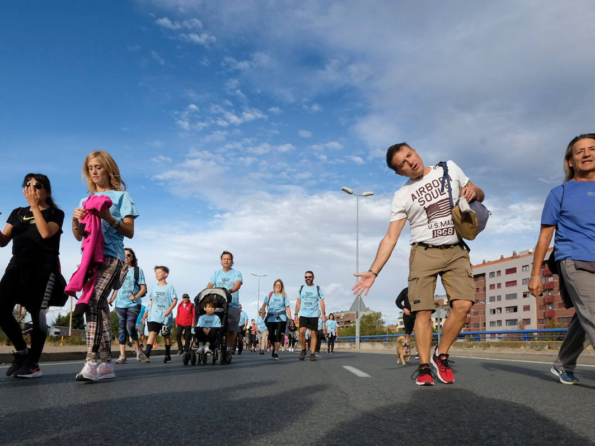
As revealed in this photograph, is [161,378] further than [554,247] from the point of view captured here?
Yes

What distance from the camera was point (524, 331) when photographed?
73.0ft

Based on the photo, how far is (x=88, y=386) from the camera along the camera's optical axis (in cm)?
480

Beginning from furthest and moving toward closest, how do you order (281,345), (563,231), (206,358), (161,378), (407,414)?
(281,345)
(206,358)
(161,378)
(563,231)
(407,414)

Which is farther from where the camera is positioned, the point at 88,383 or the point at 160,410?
the point at 88,383

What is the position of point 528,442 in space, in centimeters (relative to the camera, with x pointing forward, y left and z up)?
(237, -99, -94)

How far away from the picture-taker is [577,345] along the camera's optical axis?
16.3ft

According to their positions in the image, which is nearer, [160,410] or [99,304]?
[160,410]

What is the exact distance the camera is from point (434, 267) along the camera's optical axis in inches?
197

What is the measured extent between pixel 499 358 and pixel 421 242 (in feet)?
37.1

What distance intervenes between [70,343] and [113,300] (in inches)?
531

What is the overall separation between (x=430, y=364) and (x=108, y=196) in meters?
3.35

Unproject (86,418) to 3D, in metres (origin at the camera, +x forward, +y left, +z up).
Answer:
(3.00, 1.14, -1.06)

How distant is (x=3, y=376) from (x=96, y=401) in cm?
274

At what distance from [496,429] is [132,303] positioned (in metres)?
9.29

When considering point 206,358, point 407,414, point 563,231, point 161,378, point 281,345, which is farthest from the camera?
point 281,345

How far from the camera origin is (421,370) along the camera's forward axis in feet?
15.5

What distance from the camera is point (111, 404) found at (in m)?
3.63

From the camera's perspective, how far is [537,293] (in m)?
4.84

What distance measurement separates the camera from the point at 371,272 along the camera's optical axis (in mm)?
4595

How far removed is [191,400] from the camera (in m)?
3.82

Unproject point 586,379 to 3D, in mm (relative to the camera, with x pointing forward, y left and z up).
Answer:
(5599, -2938, -1586)

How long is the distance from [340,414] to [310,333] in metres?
10.0
